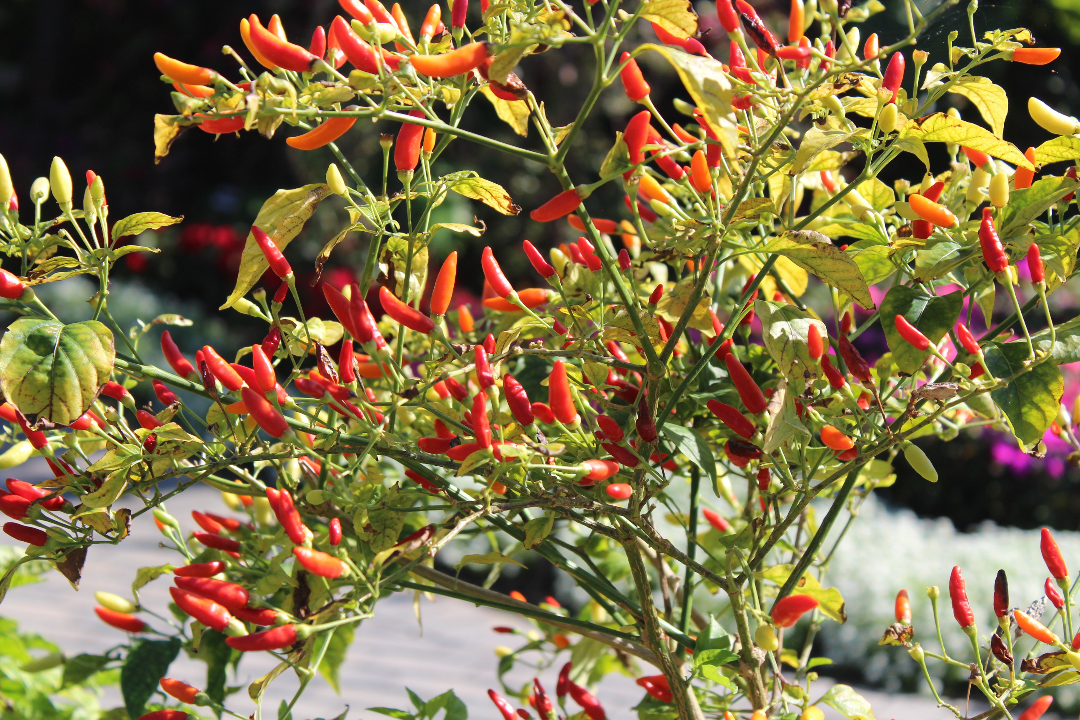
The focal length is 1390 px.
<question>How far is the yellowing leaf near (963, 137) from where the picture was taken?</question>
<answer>About 64 cm.</answer>
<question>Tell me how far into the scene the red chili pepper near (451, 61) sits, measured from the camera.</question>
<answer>About 54 cm.</answer>
